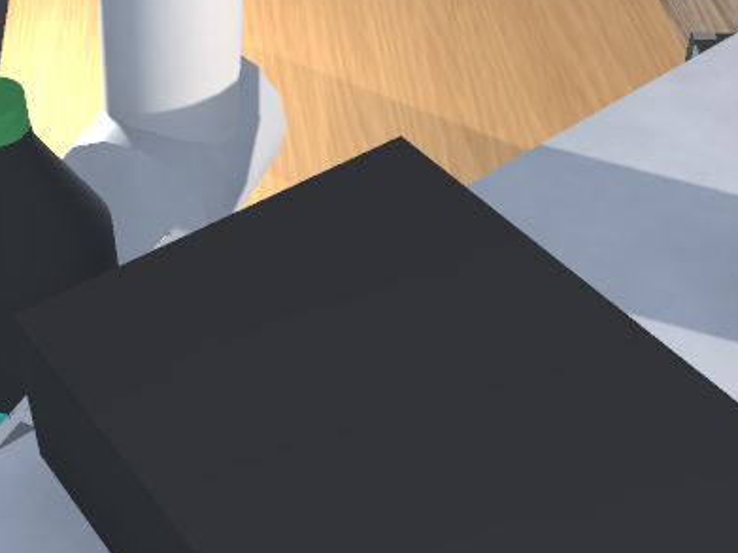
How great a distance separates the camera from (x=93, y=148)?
689 millimetres

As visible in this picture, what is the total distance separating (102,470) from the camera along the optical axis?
369 mm

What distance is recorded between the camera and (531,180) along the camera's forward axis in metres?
0.532

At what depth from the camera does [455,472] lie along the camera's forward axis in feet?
1.144

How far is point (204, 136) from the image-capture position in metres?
0.699

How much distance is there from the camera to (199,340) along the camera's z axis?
0.380 metres

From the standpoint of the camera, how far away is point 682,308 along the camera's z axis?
1.583ft

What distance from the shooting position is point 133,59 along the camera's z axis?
0.660 meters
